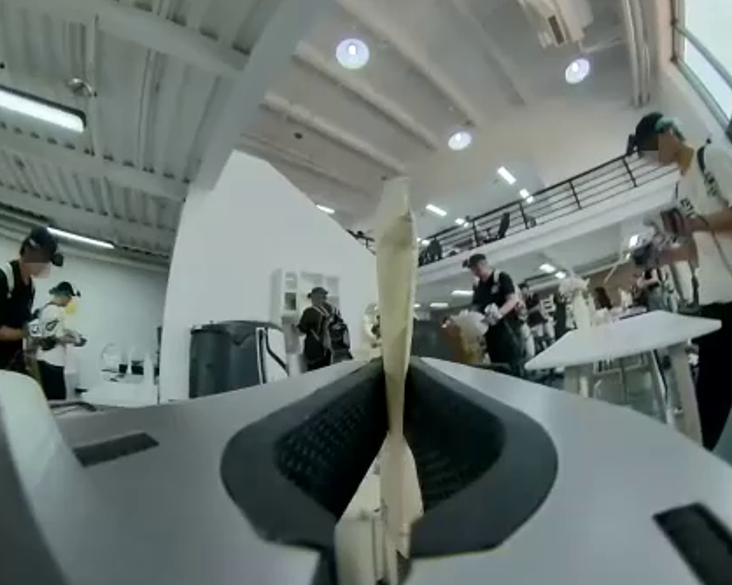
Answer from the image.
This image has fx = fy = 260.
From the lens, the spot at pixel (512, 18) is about 2.53 m away.
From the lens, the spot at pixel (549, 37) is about 2.29 m away.
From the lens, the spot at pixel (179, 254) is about 2.23 m away.
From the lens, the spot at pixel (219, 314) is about 2.63 m away.
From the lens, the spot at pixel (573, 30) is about 2.04 m away.
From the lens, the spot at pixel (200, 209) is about 2.35 m away.
